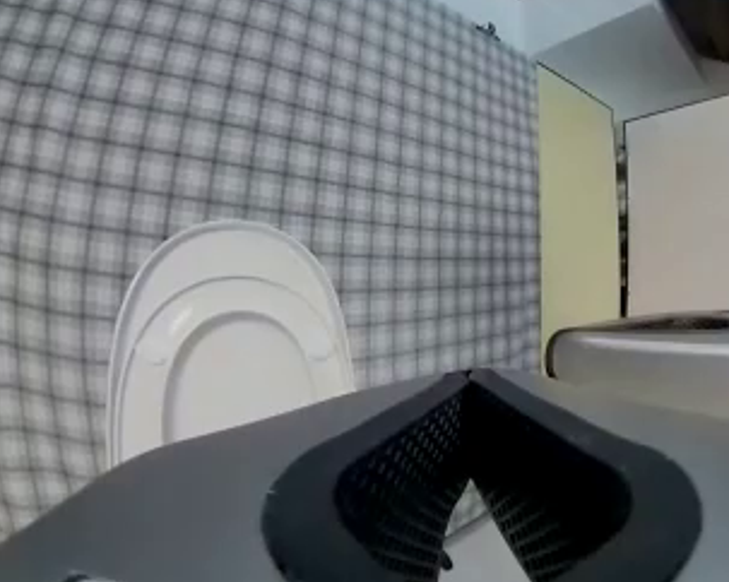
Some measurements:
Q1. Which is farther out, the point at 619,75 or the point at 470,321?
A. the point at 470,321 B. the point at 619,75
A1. B

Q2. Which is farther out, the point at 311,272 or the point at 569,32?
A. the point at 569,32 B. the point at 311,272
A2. A

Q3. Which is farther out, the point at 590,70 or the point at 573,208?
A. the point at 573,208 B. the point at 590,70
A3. B

